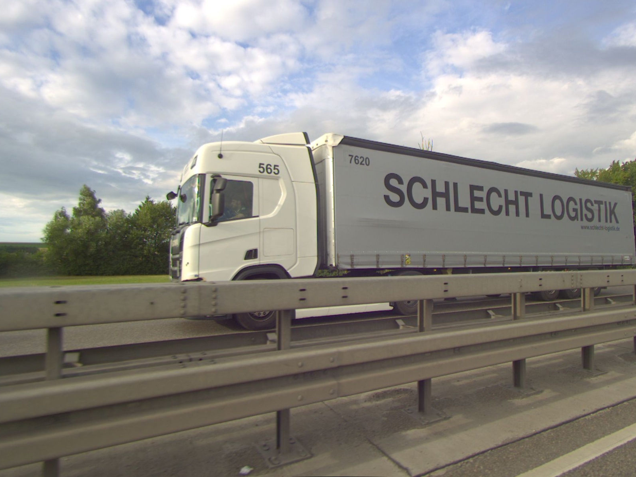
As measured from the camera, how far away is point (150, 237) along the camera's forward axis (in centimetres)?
7148

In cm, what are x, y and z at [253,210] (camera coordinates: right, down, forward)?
(-124, -52, 773)

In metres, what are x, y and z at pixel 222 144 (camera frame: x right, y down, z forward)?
(-1.81, -1.71, 7.58)

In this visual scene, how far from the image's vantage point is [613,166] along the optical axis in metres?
32.8

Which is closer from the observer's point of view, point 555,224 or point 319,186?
point 319,186

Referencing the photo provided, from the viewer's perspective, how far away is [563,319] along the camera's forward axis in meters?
3.71

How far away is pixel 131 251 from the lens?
235 feet

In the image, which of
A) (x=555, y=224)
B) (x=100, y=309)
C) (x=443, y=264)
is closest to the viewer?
(x=443, y=264)

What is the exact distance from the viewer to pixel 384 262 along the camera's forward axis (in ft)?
29.5

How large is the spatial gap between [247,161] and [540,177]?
9.56 meters

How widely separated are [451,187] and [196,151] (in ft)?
20.8

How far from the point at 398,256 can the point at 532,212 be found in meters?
5.47

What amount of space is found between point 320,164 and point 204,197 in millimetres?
2722

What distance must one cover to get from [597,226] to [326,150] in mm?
11406

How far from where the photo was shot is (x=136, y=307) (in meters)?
11.4

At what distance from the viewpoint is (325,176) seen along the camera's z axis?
28.3 feet

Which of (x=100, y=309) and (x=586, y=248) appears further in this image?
(x=586, y=248)

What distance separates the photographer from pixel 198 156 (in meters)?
7.49

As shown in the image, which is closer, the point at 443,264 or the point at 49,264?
the point at 443,264

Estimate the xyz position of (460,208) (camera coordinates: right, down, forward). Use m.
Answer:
(3.89, -0.78, 10.46)

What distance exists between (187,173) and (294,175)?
213 cm

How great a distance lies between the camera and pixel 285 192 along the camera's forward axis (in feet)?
26.3

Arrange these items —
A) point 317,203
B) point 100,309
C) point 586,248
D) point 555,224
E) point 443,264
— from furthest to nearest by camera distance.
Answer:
point 586,248 → point 555,224 → point 100,309 → point 443,264 → point 317,203
